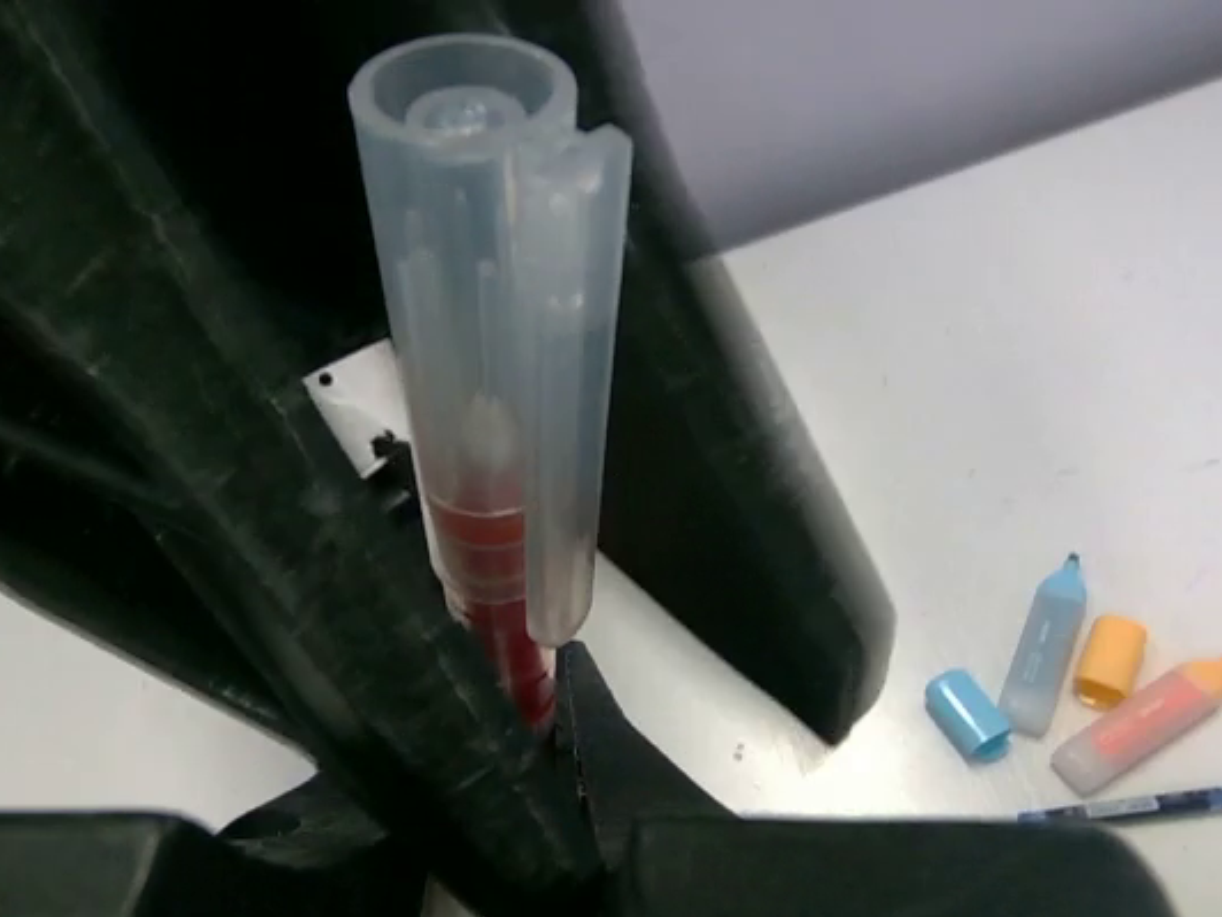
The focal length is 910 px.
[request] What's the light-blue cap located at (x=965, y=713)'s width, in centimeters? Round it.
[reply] about 3 cm
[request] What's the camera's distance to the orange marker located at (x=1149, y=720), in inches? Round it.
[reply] about 16 in
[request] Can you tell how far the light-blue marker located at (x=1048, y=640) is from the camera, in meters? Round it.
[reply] about 0.45 m
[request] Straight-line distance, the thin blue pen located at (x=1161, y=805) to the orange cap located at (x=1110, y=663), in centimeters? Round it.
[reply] about 7 cm
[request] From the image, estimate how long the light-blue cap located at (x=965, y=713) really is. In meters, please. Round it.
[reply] about 0.05 m
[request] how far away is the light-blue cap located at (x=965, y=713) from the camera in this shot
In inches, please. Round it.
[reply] about 17 in
